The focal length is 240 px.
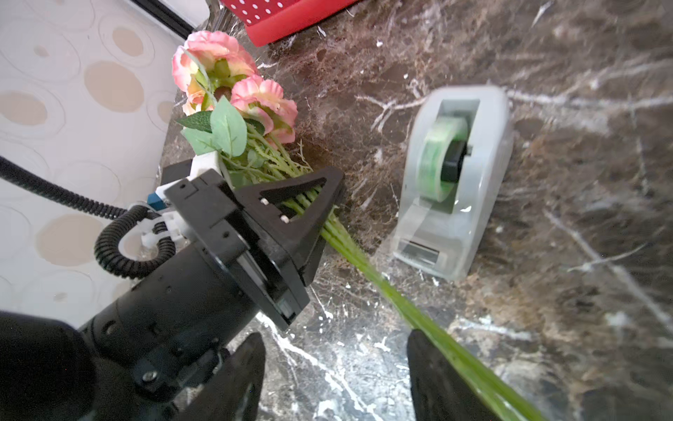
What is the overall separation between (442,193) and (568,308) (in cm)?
9.5

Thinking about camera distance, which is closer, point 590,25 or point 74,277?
point 590,25

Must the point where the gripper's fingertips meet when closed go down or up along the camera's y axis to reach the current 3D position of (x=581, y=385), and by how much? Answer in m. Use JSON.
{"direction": "down", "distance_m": 0.041}

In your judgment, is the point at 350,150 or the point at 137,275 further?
the point at 350,150

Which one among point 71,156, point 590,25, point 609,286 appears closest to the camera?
point 609,286

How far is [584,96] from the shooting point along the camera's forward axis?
152mm

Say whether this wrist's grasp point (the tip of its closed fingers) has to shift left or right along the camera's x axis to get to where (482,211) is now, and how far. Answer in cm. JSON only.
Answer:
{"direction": "right", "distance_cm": 9.2}

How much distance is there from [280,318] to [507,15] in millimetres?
276

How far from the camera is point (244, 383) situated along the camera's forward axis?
0.248 feet

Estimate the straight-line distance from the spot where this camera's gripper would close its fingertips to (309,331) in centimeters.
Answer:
16.0

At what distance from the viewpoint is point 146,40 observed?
1.949 ft

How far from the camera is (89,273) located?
1.737ft

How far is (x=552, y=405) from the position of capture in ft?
0.44

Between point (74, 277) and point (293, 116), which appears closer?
point (293, 116)

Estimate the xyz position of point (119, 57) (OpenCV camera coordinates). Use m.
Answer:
(-0.510, -0.336, 0.556)

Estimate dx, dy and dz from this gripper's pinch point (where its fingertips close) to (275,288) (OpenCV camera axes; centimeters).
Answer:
(-3.6, -0.7, 4.4)

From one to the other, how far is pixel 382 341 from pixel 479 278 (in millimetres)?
90

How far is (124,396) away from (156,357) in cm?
1.5

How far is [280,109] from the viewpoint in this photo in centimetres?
24.0

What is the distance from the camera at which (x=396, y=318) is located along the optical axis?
0.19 metres

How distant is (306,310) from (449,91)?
0.22 m

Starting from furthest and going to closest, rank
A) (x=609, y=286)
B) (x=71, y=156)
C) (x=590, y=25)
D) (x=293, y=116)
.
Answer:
(x=71, y=156) → (x=293, y=116) → (x=590, y=25) → (x=609, y=286)

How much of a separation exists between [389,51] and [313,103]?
103mm

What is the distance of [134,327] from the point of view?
0.347ft

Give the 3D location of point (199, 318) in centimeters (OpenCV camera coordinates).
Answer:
(-6.5, 4.9, 11.4)

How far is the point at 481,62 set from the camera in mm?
193

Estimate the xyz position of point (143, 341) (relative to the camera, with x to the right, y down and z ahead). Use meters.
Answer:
(-0.085, 0.055, 0.104)
